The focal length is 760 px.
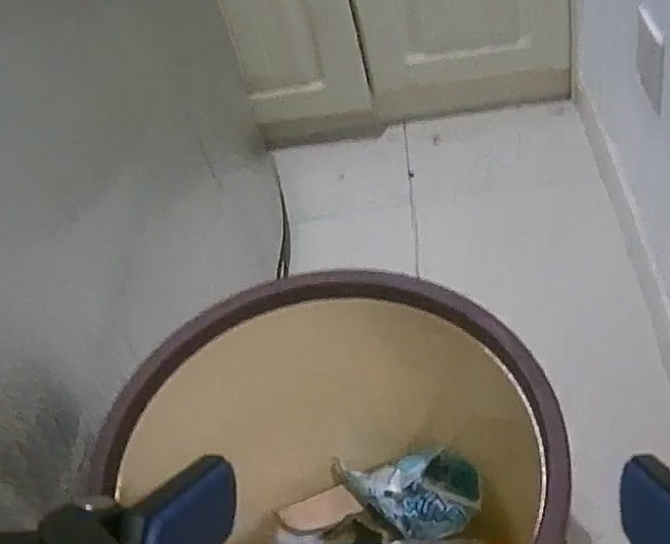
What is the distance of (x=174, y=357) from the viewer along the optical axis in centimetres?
42.9

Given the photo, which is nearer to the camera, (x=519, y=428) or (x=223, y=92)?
(x=519, y=428)

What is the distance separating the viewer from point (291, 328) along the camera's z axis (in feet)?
1.492

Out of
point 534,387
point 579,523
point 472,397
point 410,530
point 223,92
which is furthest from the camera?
point 223,92

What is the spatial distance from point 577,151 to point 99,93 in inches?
31.86

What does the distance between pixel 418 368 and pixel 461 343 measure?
2.19 inches

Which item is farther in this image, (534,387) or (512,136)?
(512,136)

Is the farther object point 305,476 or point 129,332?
point 129,332

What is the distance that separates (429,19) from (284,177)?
1.209ft

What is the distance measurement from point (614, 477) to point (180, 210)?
59.2cm

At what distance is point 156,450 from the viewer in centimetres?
43.0

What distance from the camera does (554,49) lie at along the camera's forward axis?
3.960 feet

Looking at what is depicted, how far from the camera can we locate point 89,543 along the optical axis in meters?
0.084

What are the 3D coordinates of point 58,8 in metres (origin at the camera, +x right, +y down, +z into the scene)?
(-0.251, -0.231, 0.612)

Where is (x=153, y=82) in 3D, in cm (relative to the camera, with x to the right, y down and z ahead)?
(-20.4, -20.7, 80.2)

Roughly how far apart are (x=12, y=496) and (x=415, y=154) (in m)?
0.952

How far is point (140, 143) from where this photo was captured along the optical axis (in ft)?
2.463

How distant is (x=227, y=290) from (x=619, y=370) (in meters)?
0.509

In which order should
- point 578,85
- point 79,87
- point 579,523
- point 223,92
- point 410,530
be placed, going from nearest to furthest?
point 410,530
point 79,87
point 579,523
point 223,92
point 578,85

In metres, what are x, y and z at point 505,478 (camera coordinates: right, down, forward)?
(0.111, 0.137, 0.478)

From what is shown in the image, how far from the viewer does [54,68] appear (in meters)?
0.599

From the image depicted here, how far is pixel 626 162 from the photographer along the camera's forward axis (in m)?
0.998

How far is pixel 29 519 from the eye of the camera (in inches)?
19.11
